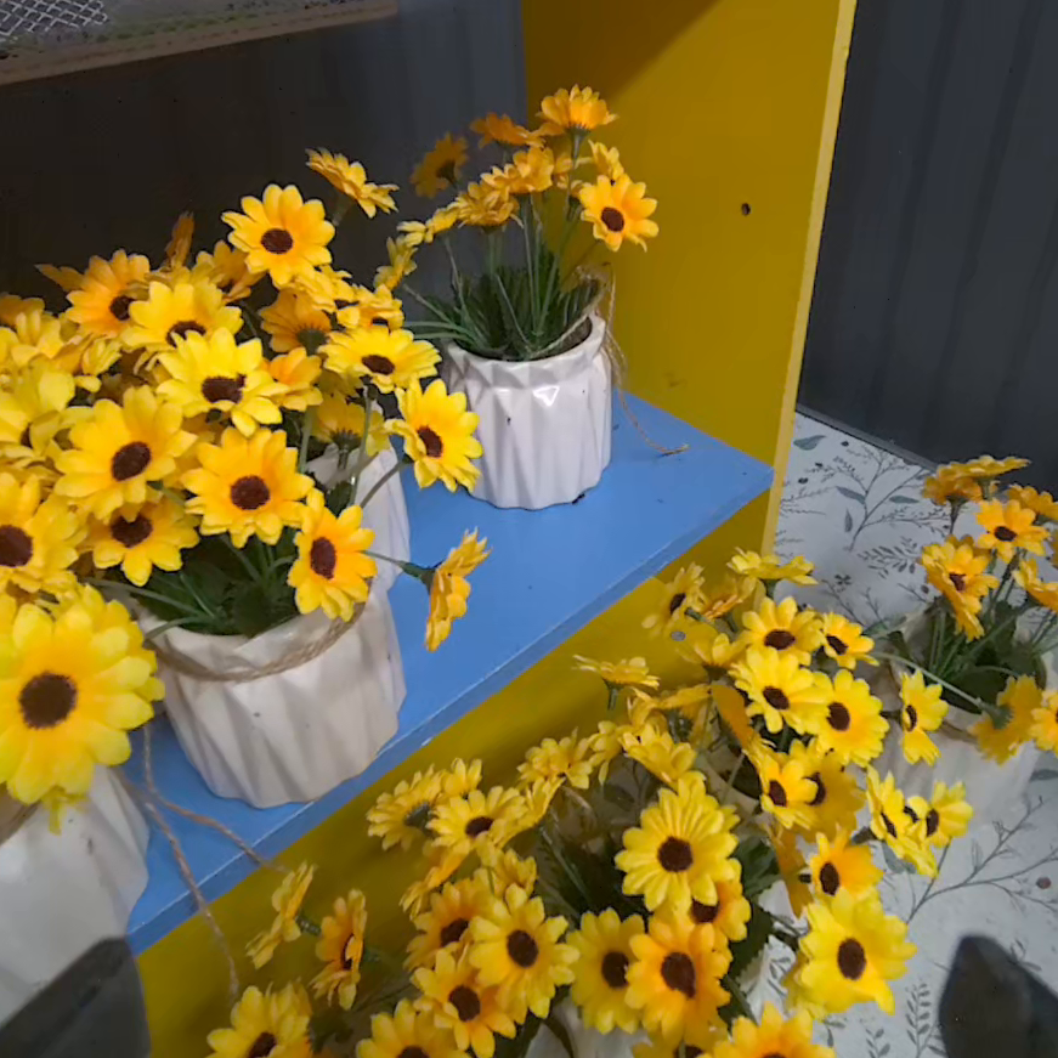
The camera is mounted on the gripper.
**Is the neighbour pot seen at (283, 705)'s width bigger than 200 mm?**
No.

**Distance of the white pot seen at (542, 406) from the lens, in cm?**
40.4

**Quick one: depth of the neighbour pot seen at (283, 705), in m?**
0.278

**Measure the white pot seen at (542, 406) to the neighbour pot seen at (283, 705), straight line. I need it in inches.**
7.5

